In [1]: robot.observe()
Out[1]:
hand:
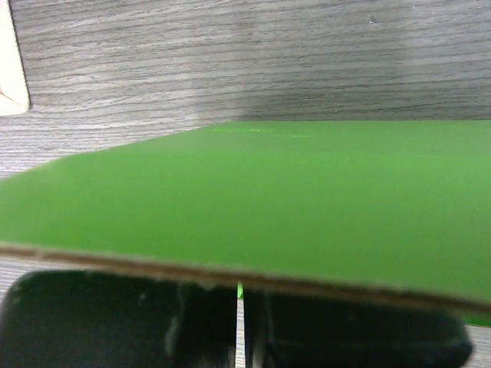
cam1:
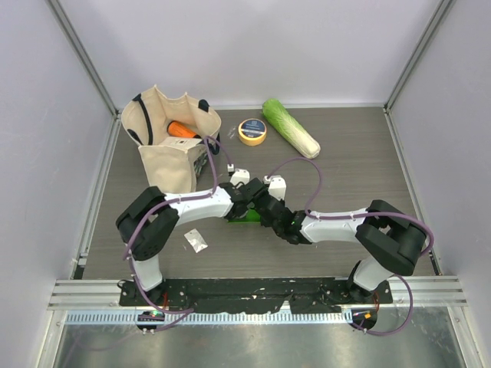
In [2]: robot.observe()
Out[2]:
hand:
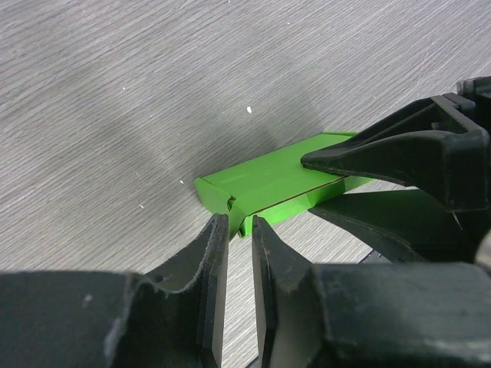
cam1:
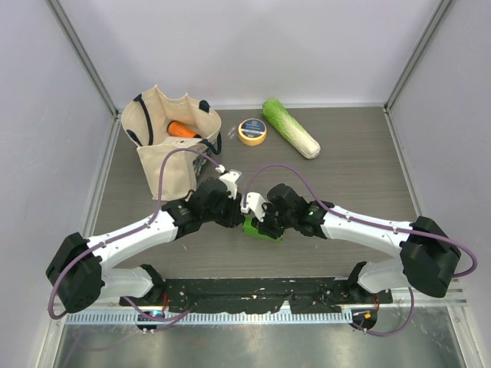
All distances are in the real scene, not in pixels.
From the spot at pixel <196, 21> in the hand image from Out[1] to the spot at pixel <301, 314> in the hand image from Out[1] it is 14.0 cm.
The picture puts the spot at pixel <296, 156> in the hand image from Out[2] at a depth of 22.0 cm.
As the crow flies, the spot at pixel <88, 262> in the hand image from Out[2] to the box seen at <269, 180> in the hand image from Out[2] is 14.3 cm.
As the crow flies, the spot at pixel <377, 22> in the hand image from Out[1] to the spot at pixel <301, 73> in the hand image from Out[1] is 3.5 cm.
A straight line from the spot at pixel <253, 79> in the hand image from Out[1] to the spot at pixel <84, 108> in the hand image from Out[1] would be 9.5 cm long.
